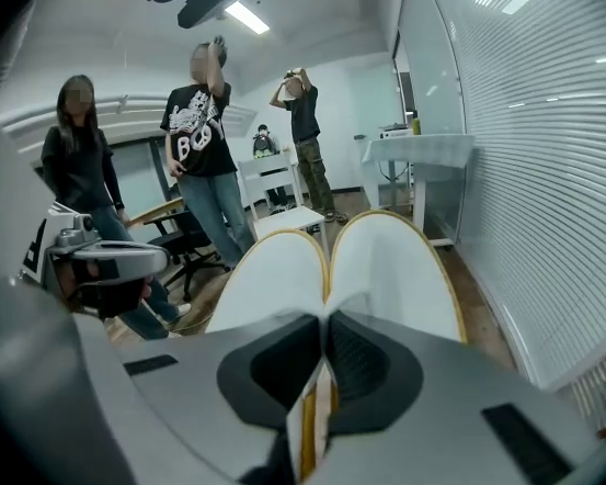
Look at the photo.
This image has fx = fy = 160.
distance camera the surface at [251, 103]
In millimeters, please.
2697 mm
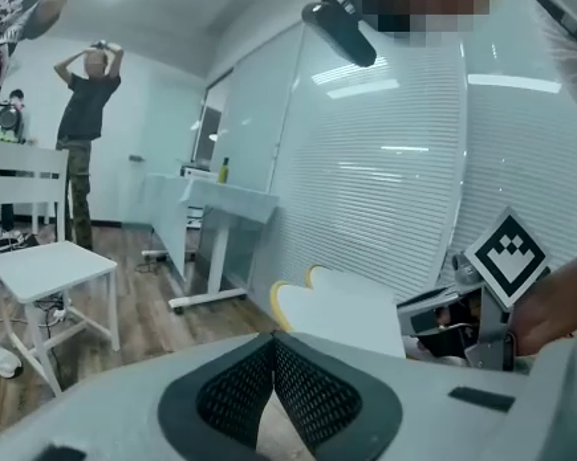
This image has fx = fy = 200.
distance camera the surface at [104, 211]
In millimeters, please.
1970 mm
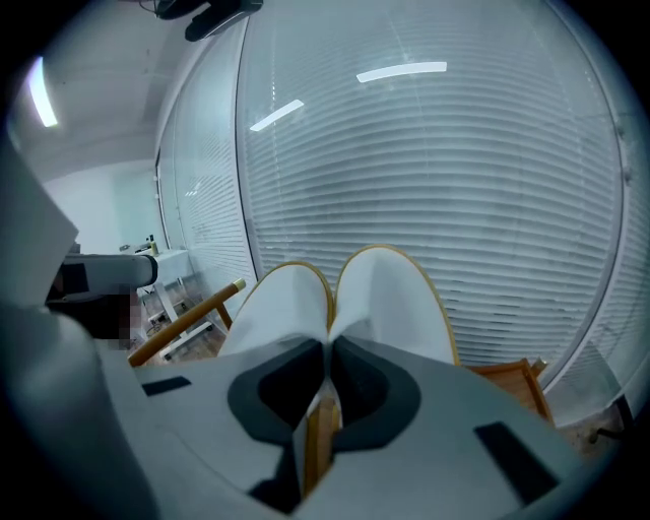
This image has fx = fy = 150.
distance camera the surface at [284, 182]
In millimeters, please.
367 mm
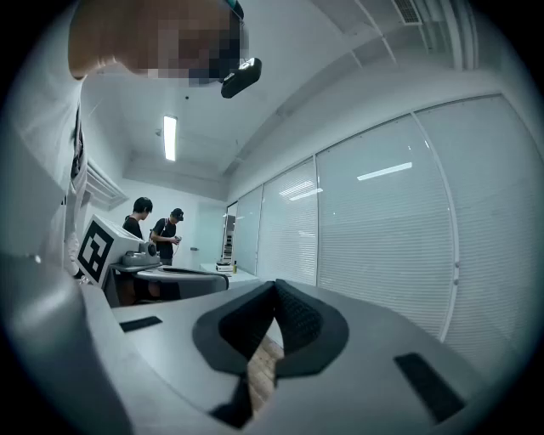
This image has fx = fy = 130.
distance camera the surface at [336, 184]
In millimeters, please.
1139 mm
